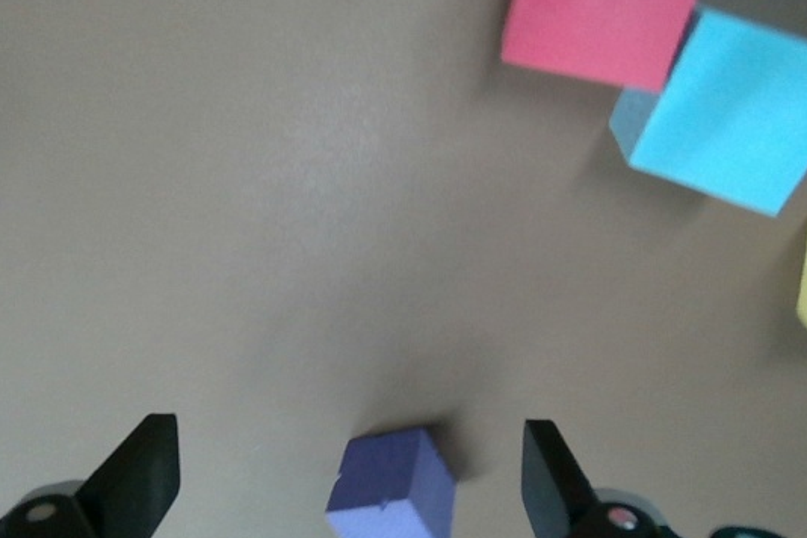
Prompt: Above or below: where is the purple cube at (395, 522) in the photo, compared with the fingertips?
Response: below

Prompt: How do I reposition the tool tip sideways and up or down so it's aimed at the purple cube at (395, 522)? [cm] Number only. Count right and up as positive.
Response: 1.4, -12.8

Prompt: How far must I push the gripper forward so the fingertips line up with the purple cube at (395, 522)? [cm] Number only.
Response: 17.2

